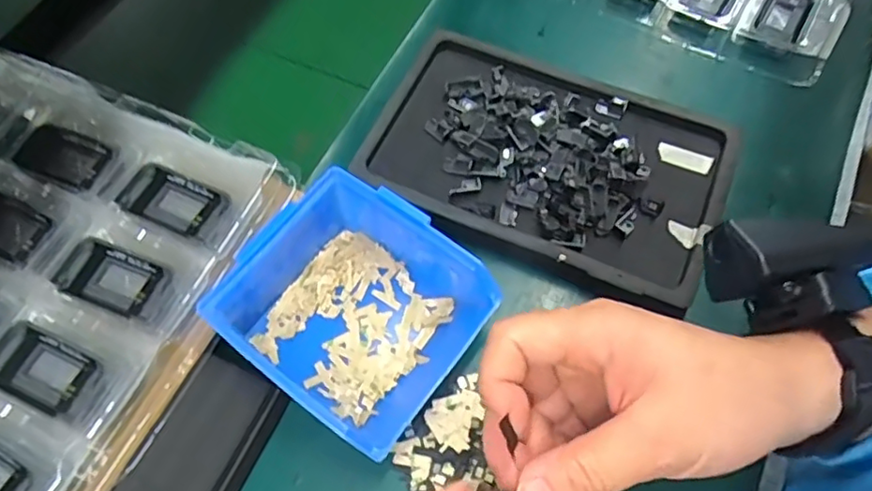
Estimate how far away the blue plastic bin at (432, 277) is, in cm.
36.8
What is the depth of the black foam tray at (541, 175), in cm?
43.2
